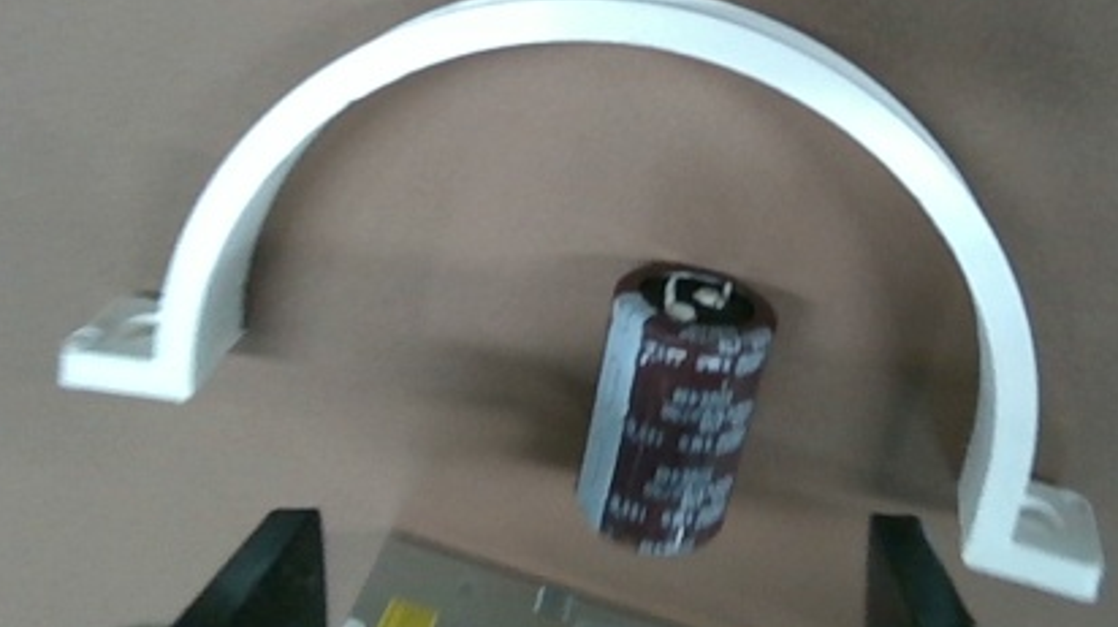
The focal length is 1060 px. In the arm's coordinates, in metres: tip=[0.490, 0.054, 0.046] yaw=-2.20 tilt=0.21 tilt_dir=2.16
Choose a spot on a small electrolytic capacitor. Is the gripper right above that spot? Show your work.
Small electrolytic capacitor: at (679, 405)
Spot straight below the gripper: (613, 489)
Error right in the image ≈ 0.013 m
Error up in the image ≈ 0.018 m
Image right, in the arm's axes = (cos(yaw), sin(yaw)) = (cos(-2.20), sin(-2.20)) = (-0.589, -0.808)
Image up, in the arm's axes = (-sin(yaw), cos(yaw)) = (0.808, -0.589)
Move = error right × image right + error up × image up = 0.013 × (-0.589, -0.808) + 0.018 × (0.808, -0.589) = (0.007, -0.021) m
Target = tip + move = (0.490, 0.054) + (0.007, -0.021) = (0.497, 0.033) m
Distance to move = √(0.007² + (-0.021)²) = 0.022 m
Lined up (within 0.02 m)? 0.022 ≥ 0.02, so no
